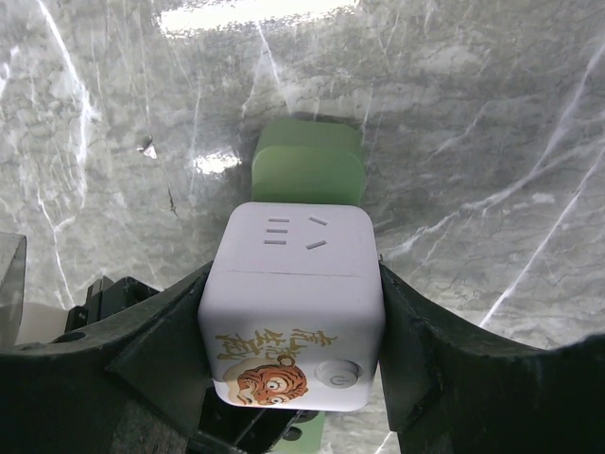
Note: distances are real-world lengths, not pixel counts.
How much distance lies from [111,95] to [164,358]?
16.4cm

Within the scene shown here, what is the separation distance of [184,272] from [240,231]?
0.141 m

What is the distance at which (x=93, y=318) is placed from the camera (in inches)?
5.70

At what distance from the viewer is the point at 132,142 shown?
21.0 cm

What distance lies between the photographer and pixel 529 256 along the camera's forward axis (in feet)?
0.599

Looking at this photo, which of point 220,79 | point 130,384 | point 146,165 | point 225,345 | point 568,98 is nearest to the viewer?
point 130,384

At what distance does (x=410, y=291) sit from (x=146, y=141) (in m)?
0.170

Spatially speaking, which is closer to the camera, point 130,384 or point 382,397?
point 130,384

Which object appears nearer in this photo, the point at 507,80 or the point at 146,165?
the point at 507,80

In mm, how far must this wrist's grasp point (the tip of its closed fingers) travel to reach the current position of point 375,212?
64

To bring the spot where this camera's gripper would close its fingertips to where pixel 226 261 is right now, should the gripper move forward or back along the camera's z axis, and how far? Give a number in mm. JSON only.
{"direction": "back", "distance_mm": 27}

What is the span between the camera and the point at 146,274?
0.269 m

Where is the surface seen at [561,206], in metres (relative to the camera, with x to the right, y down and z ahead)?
(0.113, -0.008, 0.166)

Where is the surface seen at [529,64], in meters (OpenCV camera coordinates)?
(0.085, -0.062, 0.142)

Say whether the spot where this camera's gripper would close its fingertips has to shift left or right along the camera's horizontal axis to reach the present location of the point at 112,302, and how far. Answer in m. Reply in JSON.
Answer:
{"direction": "left", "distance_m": 0.073}

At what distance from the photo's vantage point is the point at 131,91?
0.635 feet

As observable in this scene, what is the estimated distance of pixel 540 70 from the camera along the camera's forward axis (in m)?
0.142

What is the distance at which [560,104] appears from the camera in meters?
0.146

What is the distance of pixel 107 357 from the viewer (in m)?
0.067

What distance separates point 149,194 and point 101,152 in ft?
0.119

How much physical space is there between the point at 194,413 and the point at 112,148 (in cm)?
16.6

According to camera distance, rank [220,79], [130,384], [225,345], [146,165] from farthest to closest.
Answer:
[146,165]
[220,79]
[225,345]
[130,384]

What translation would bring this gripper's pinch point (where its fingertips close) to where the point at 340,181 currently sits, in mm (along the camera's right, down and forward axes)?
(18, -36, 2)

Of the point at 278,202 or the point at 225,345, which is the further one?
the point at 278,202

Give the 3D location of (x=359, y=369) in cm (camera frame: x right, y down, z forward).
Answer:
(1.6, 4.6, 11.8)

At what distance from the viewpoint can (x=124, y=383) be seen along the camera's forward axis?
0.073 m

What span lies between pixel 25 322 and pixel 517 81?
0.203 m
